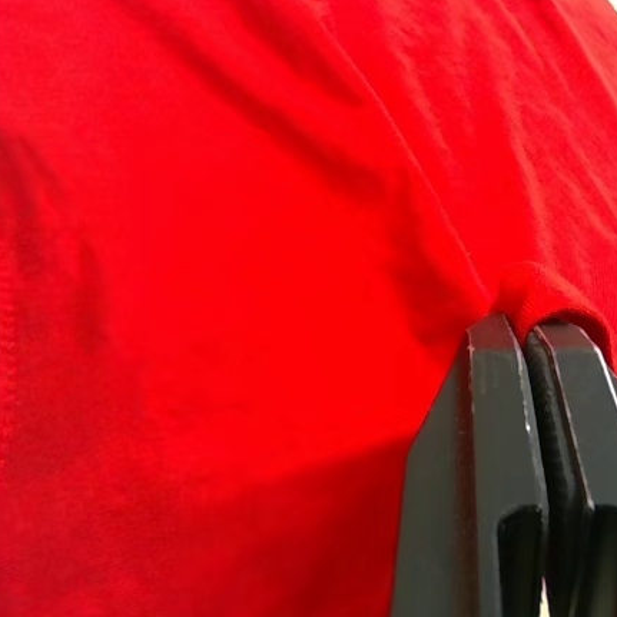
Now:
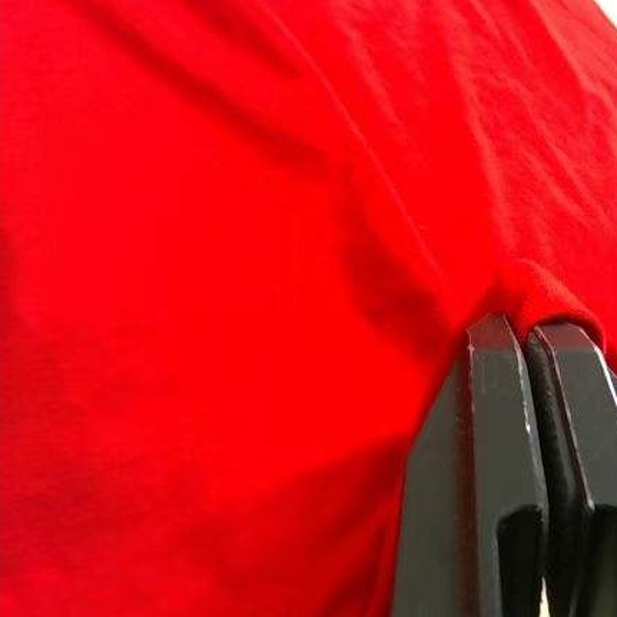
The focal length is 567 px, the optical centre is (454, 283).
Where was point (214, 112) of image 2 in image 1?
[276, 136]
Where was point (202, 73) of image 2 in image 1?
[265, 98]
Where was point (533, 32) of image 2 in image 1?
[573, 58]
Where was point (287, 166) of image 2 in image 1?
[345, 192]
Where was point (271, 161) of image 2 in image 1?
[330, 186]
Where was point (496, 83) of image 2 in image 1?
[539, 110]
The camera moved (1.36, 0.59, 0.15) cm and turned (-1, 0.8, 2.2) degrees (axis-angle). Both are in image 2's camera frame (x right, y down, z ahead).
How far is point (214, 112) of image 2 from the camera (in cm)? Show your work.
Same point in image 1: (276, 136)
Lens distortion: small
Without the rotation = (276, 136) rotated by (1, -0.8, -2.2) degrees = (261, 132)
Shift in x = 261 - 214 = 47 px
Pixels from centre = 261 - 454 = -193 px
Depth = (focal length × move right - pixels from centre × move ahead) / shift = (567 × 1.36 - (-193) × 0.15) / 47 = (771.12 - (-28.95)) / 47 = 800.07 / 47 = 17.0 cm
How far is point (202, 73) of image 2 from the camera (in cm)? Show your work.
Same point in image 1: (265, 98)
Lens distortion: small
Without the rotation = (265, 98) rotated by (1, -0.8, -2.2) degrees = (248, 94)
Shift in x = 248 - 202 = 46 px
Pixels from centre = 248 - 454 = -206 px
Depth = (focal length × move right - pixels from centre × move ahead) / shift = (567 × 1.36 - (-206) × 0.15) / 46 = (771.12 - (-30.9)) / 46 = 802.02 / 46 = 17.4 cm
